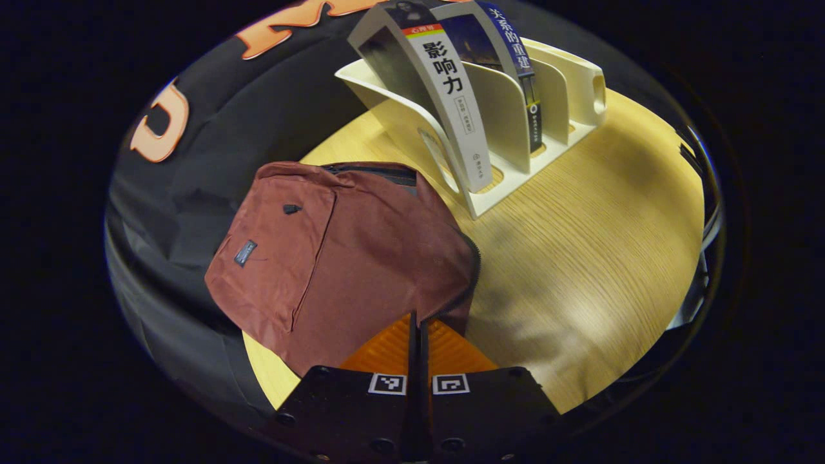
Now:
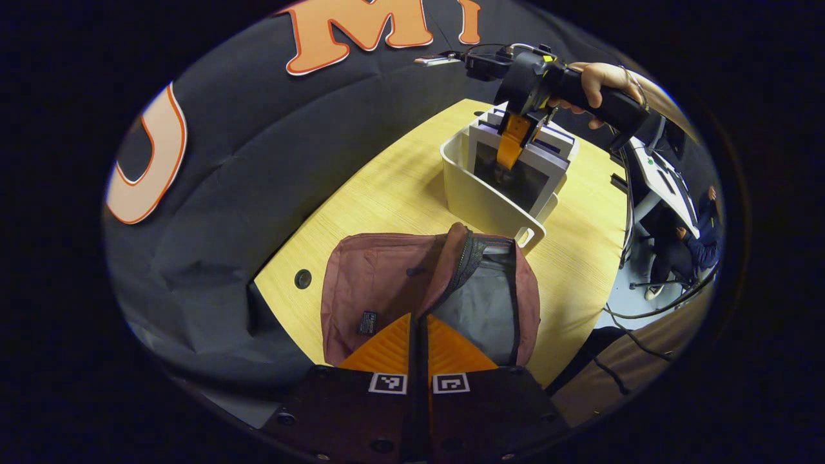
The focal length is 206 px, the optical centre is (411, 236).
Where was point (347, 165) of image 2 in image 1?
[329, 116]
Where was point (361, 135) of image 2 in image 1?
[340, 87]
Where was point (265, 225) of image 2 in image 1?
[251, 166]
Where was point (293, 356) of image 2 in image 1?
hidden
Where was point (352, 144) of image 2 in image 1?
[330, 95]
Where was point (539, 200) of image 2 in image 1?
[427, 91]
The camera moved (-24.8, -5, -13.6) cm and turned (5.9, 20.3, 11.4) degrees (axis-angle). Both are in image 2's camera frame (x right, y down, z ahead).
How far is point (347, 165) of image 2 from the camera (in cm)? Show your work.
In image 1: (329, 116)
Lens distortion: too large to triangulate
Depth ≈ 47.6 cm
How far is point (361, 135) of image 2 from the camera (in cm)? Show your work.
In image 1: (340, 87)
Lens distortion: too large to triangulate
Depth ≈ 43.4 cm
